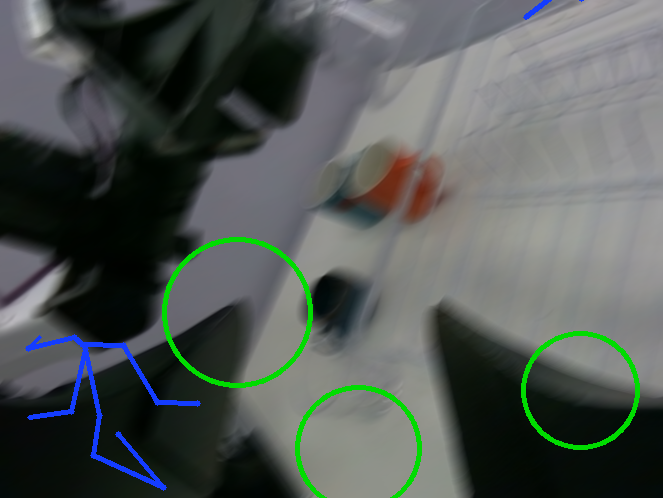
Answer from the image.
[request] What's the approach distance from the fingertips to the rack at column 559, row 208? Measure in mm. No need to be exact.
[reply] 213 mm more.
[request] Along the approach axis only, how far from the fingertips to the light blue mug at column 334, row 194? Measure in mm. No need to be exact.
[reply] The light blue mug at column 334, row 194 is 355 mm ahead.
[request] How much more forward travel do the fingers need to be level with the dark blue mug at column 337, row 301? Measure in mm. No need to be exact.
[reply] 213 mm from the fingertips.
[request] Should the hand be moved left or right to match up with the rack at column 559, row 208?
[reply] The rack at column 559, row 208? right.
